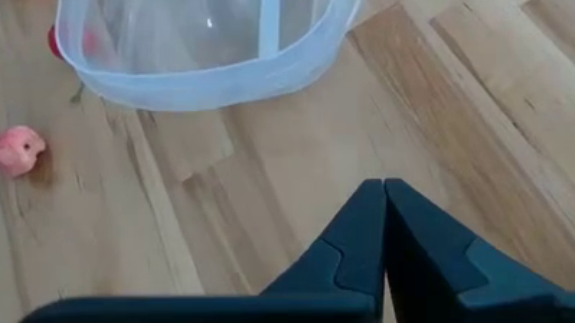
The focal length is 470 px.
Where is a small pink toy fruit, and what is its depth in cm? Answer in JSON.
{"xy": [12, 152], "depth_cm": 26.8}
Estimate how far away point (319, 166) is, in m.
0.249
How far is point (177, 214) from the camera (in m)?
0.252
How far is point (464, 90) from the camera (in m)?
0.252
